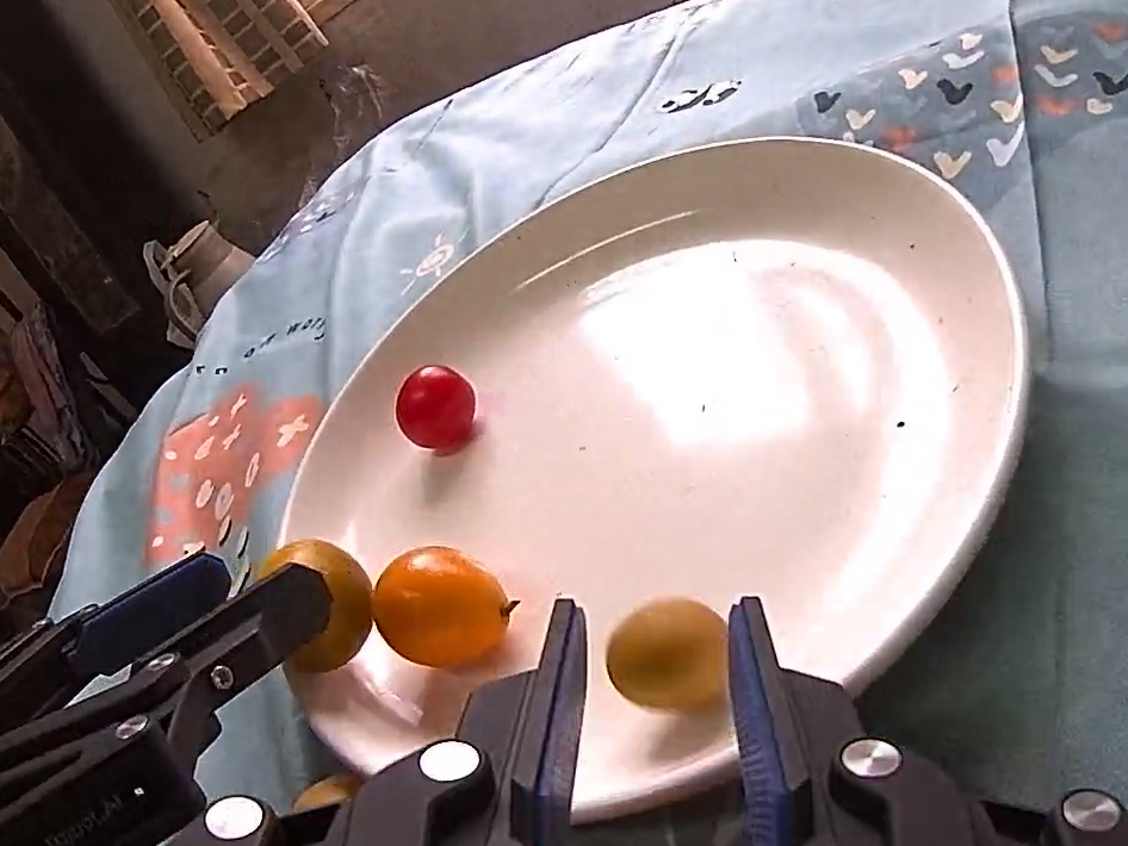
Q1. Give your best guess for how wide the orange fruit at <442, 608> is. Answer in a sentence.
A1. To grasp the orange fruit at <442, 608>, the gripper must open about 0.036 meters.

Q2. Camera-to-orange fruit at <442, 608> range? Answer in a sentence.
A2. Seen from the camera, the orange fruit at <442, 608> lies at a depth of 0.186 meters.

Q3. Depth estimate for the white plate at <741, 366>, please. Tell me briefly.
A3. The white plate at <741, 366> sits 0.233 meters from the camera.

